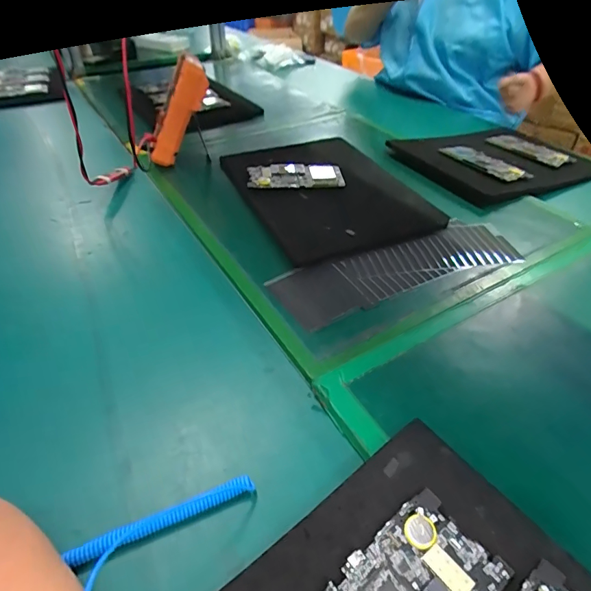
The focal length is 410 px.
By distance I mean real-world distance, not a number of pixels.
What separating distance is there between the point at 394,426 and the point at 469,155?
516mm

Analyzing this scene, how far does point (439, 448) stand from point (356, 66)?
1980 millimetres

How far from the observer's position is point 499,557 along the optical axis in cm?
26.7

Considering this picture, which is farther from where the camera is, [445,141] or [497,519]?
[445,141]

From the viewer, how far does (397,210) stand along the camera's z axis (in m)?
0.586

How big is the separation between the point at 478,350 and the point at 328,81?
911 mm

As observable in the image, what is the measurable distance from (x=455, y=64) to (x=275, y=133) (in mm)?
461

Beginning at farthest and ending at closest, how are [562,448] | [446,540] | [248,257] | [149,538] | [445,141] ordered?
[445,141], [248,257], [562,448], [149,538], [446,540]

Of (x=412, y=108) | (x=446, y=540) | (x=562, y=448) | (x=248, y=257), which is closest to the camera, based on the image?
(x=446, y=540)

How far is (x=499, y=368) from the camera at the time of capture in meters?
0.407

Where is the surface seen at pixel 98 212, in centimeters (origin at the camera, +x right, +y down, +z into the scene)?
(-30.3, -12.8, 63.0)

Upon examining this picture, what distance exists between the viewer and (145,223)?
1.972 feet

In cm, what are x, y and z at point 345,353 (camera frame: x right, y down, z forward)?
(5.1, 5.9, 41.5)

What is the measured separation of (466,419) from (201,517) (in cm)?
23.7

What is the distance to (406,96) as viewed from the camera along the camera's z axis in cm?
95.6

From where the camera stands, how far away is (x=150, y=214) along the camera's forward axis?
1.935 ft

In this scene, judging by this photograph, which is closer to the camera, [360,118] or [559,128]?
[360,118]

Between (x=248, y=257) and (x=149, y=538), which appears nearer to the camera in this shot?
(x=149, y=538)

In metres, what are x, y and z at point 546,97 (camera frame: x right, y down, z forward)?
(0.689, -0.544, 1.126)

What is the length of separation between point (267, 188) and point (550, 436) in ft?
1.577

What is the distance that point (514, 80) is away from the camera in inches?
29.52

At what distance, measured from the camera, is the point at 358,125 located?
2.835 feet

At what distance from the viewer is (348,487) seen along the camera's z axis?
31.4 centimetres
